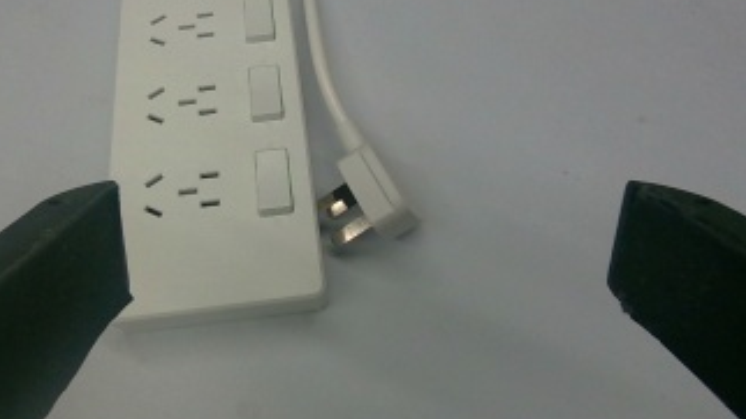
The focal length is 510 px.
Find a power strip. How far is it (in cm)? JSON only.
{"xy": [211, 174], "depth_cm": 21.1}
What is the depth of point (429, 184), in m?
0.232
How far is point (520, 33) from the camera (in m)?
0.267
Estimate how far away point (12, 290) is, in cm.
6.3
